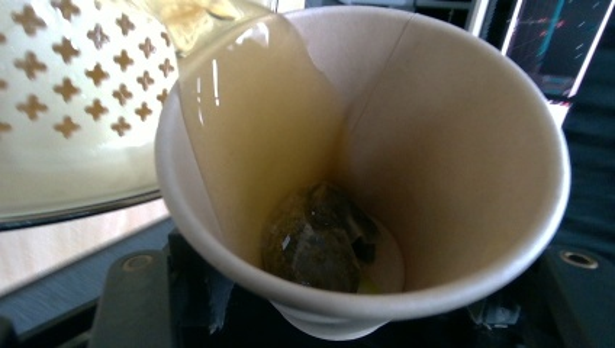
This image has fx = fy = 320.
the spot at pixel 26,296 behind the spot at pixel 81,152 (depth) = 0.088 meters
the spot at pixel 125,160 z distance from camera = 0.125 meters
more remote of the spot at pixel 131,96 and the spot at pixel 45,79 = the spot at pixel 131,96
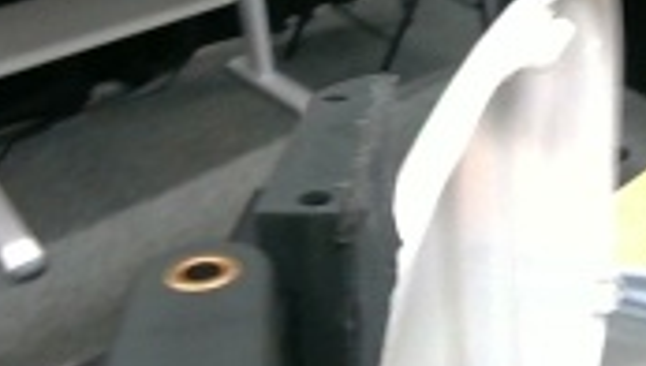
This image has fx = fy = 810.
the spot at pixel 420,125 behind the lid at 517,281 (depth) = 1.906 meters
the spot at pixel 449,293 z distance from camera = 0.155 meters
